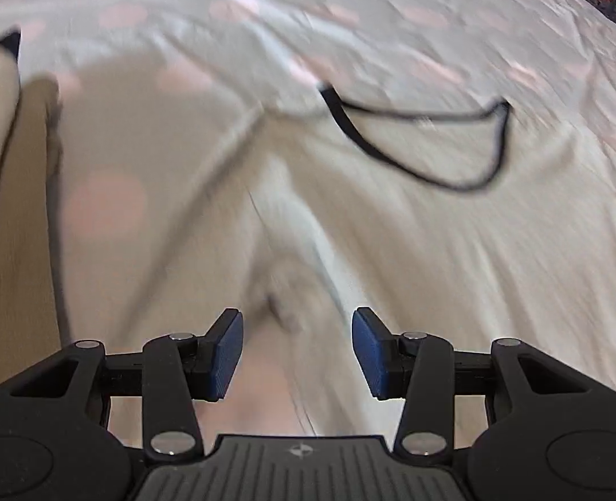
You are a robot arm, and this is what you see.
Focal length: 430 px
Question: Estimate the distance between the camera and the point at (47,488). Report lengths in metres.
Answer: Close to 0.046 m.

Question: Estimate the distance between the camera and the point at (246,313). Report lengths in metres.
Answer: Close to 0.259 m.

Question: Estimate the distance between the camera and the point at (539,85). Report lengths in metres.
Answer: Close to 0.472 m.

